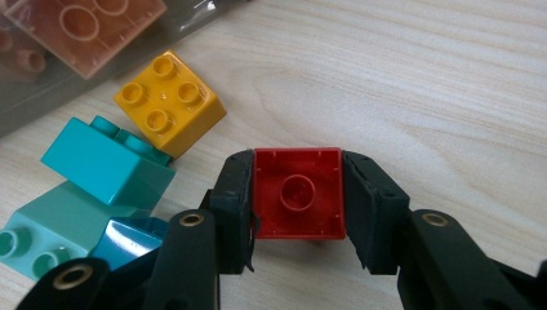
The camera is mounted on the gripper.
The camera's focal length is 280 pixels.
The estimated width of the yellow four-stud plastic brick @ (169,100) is 0.03 metres.
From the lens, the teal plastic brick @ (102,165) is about 0.10 metres away.
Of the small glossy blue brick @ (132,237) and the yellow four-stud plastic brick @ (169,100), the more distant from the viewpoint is the yellow four-stud plastic brick.
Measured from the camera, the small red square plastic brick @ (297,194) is 0.09 metres away.
